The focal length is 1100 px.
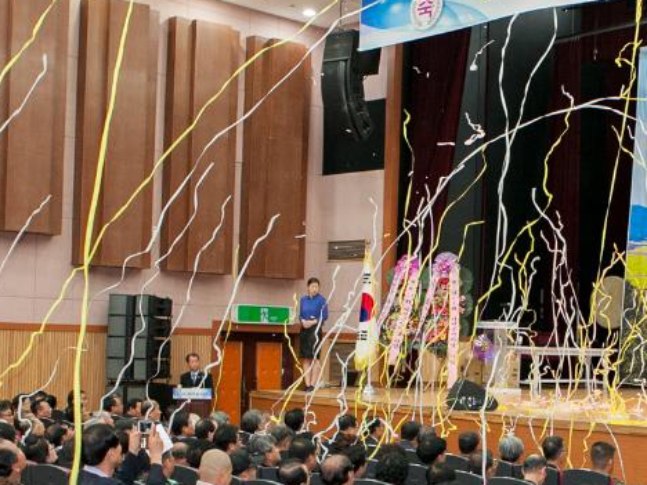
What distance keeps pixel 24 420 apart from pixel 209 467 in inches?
167

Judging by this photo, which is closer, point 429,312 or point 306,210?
point 429,312

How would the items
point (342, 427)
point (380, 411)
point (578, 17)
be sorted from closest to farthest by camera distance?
1. point (342, 427)
2. point (380, 411)
3. point (578, 17)

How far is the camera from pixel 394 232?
14.7 meters

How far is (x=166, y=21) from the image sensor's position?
583 inches

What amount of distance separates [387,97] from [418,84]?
1.45 ft

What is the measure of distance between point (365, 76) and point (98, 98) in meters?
3.24

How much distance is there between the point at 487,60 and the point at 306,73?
2988mm

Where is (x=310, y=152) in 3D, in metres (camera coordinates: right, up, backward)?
(-0.14, 1.22, -15.73)

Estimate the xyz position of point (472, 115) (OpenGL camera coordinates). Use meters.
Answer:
(1.80, 1.53, -13.41)

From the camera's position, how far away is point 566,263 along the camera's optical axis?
13.4 m

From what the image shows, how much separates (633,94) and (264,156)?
4.95 m

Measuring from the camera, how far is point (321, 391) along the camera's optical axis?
1290 cm

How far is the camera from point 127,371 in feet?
43.0

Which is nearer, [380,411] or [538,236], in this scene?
[380,411]

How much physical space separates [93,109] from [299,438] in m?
8.01

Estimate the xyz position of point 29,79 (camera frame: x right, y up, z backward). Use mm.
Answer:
(-3248, 1811, -13685)

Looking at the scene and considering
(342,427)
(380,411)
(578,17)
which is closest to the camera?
(342,427)

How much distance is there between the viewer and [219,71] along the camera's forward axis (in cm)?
1486

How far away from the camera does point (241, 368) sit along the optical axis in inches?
576

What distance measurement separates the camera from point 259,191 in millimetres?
15198

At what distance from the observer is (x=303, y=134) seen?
51.1 feet

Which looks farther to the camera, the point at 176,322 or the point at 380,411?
the point at 176,322
